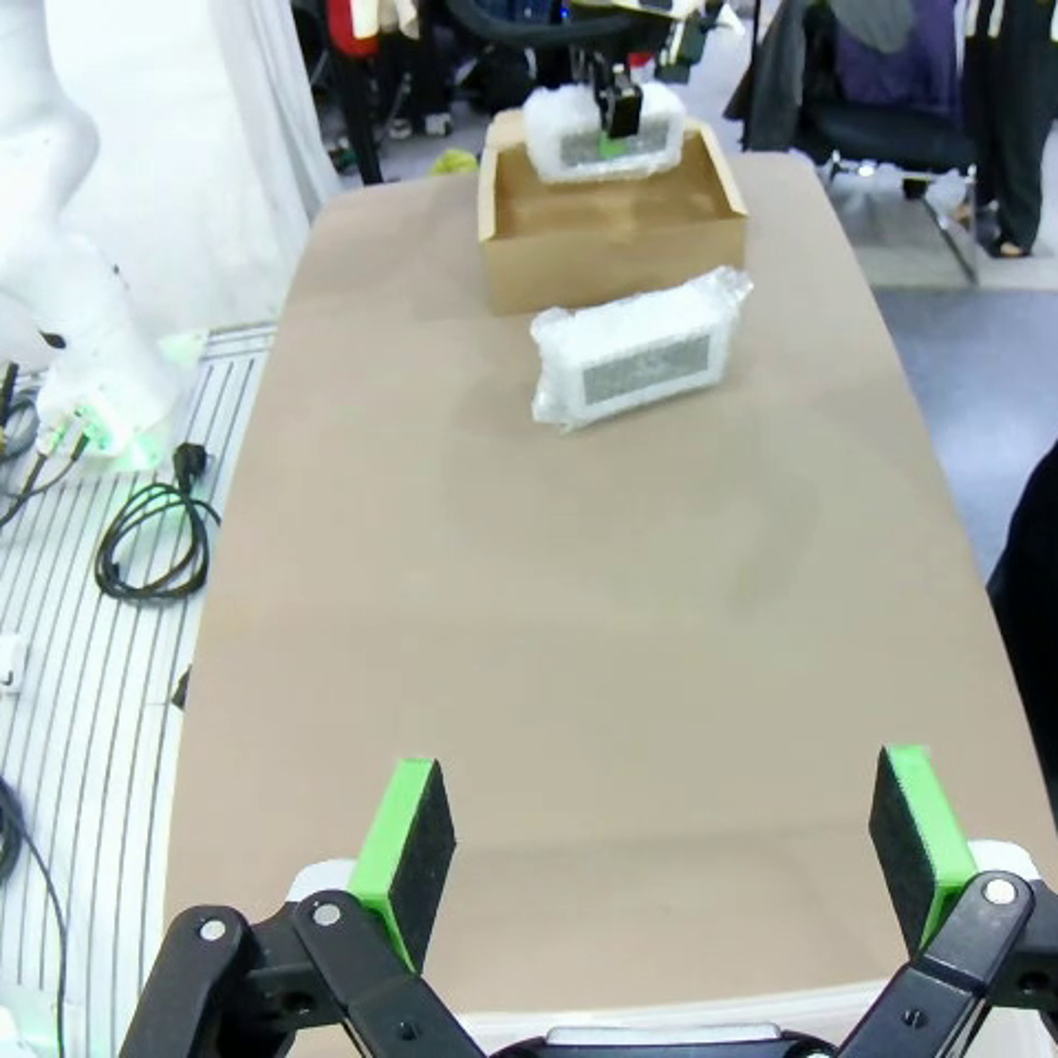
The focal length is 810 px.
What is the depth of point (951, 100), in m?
2.040
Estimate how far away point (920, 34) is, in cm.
193.1
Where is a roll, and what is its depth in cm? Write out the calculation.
Pixel: (631, 349)
Endpoints: (541, 374), (733, 326)
Size in pixels = sqrt((733 - 541)^2 + (374 - 326)^2) = 198 px
Real size: about 15.9 cm
Depth = focal length * real size / size in pixels = 810 * 15.9 / 198 = 65.0 cm
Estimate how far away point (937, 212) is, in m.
2.397
